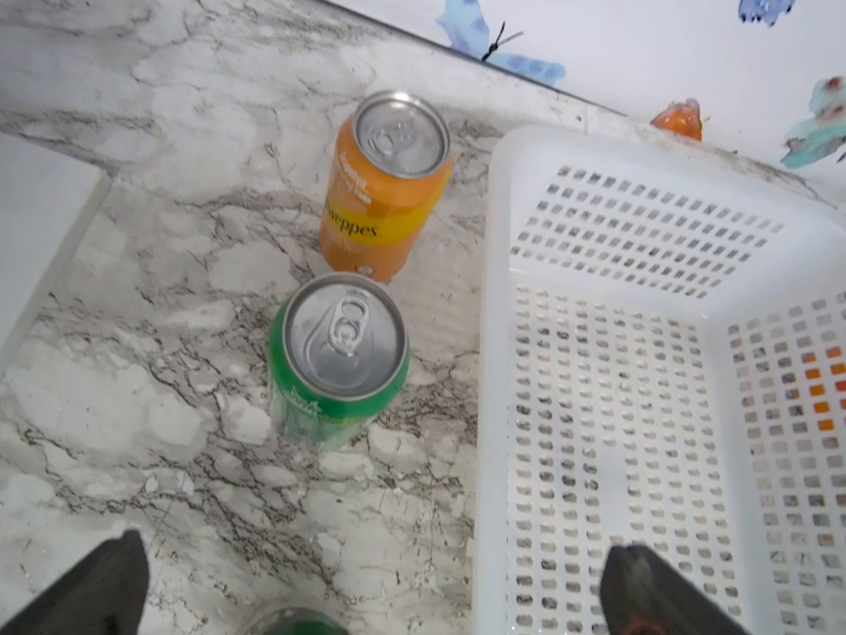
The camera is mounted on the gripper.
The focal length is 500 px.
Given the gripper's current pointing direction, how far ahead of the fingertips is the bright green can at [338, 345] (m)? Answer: 0.115 m.
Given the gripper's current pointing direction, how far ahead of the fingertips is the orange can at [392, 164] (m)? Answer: 0.189 m.
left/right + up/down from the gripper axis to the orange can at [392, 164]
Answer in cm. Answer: 1.0 cm right / 2.5 cm up.
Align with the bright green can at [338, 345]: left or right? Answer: Left.
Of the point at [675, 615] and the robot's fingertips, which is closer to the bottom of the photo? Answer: The point at [675, 615].
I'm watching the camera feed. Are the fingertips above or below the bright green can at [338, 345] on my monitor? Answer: Below.
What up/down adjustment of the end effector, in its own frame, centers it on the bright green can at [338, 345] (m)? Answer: 0.029 m down.
